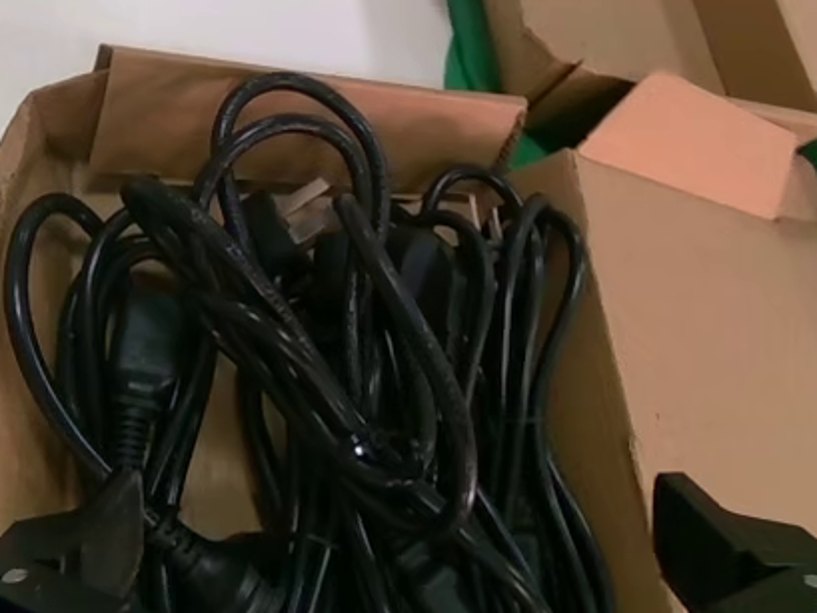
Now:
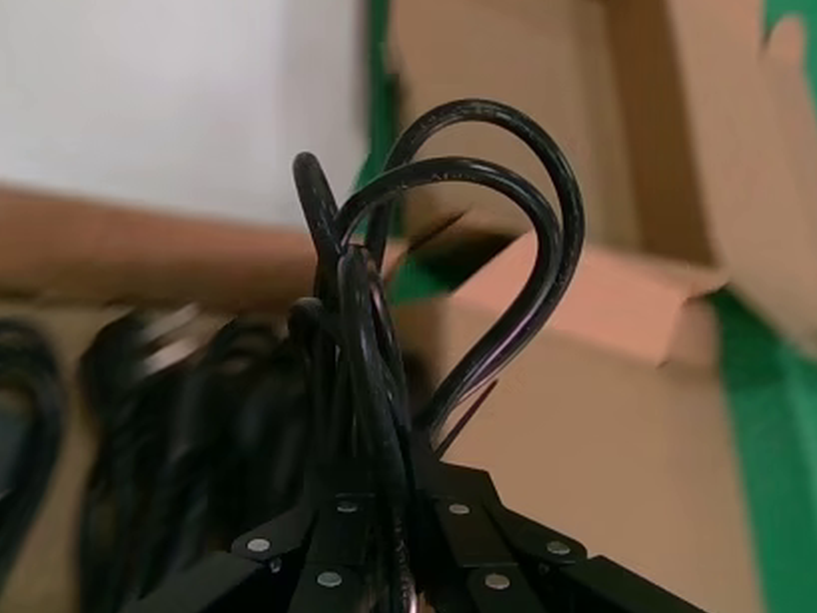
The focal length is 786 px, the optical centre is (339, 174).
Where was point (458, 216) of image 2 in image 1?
[571, 69]
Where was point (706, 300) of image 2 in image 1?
[806, 151]
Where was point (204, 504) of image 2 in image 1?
[381, 363]
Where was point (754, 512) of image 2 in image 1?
out of view
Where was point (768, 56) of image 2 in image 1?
out of view
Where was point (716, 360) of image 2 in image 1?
out of view
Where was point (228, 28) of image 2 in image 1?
out of view
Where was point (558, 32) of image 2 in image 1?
out of view
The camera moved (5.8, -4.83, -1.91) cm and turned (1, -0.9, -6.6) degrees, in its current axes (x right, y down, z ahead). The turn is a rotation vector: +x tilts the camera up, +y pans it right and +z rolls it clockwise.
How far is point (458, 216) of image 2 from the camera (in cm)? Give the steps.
Match in image 1: (571, 69)
Lens distortion: small
With the camera's turn undone = (571, 69) rotated by (-1, 0.9, 6.6) degrees = (594, 111)
Parallax in x = 594 − 458 = 136 px
Pixels from centre = 594 − 339 = 255 px
Depth = (focal length × move right − pixels from centre × move ahead) / parallax = (786 × 5.8 − 255 × (-1.91)) / 136 = (4558.8 − (-487.05)) / 136 = 5045.85 / 136 = 37.1 cm
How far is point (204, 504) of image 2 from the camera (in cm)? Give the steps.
Match in image 1: (381, 363)
Lens distortion: small
With the camera's turn undone = (381, 363) rotated by (-1, 0.9, 6.6) degrees = (371, 382)
Parallax in x = 371 − 204 = 167 px
Pixels from centre = 371 − 339 = 32 px
Depth = (focal length × move right − pixels from centre × move ahead) / parallax = (786 × 5.8 − 32 × (-1.91)) / 167 = (4558.8 − (-61.12)) / 167 = 4619.92 / 167 = 27.7 cm
